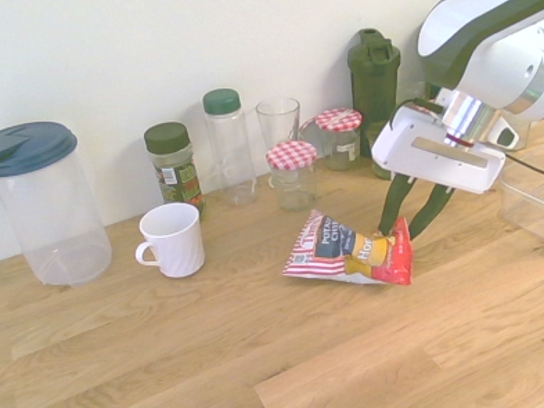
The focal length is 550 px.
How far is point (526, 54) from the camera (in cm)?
55.4
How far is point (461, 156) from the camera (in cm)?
73.8
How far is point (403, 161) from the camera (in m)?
0.700
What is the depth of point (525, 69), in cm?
55.9
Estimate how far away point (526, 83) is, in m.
0.567
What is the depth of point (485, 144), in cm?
72.5
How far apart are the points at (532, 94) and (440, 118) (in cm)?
13.7
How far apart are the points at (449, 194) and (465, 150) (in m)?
0.071
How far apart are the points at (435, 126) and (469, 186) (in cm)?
12.4
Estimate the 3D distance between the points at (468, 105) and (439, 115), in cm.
3.9
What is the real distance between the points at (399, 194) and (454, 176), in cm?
8.2
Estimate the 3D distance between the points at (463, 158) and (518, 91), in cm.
17.5
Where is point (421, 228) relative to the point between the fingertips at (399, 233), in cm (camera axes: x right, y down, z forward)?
3.2, -0.6, -0.2
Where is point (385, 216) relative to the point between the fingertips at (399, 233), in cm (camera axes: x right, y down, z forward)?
-2.3, -2.3, -2.8
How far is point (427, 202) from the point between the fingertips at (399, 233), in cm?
5.9
